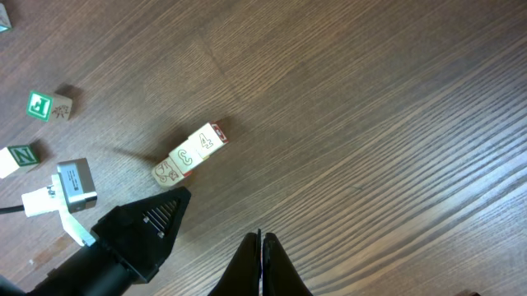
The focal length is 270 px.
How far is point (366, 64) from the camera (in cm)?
30.1
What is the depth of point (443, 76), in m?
0.295
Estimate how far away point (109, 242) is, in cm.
21.3
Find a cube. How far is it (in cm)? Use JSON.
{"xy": [48, 106], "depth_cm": 31.0}
